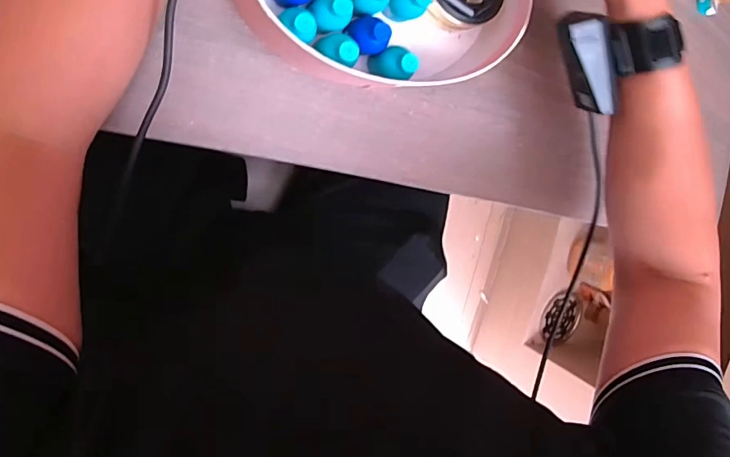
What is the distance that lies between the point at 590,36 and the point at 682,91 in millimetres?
81

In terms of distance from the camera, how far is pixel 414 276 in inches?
20.66

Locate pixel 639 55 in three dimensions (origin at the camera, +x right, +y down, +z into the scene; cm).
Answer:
(18.7, -11.3, 28.9)

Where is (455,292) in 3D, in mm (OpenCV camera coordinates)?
(230, 163, 1263)

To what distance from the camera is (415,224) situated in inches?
20.76

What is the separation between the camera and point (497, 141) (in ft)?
1.315

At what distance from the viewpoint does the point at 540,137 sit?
1.387 feet

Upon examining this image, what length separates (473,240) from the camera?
124.0cm

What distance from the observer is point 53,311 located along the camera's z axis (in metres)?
0.178

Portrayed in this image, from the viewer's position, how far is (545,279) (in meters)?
1.143

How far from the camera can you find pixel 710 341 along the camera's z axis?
11.03 inches

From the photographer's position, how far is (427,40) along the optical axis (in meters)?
0.360

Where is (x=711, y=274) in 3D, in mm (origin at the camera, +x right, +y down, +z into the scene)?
(258, 36, 308)

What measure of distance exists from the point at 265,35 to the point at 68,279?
19.6cm
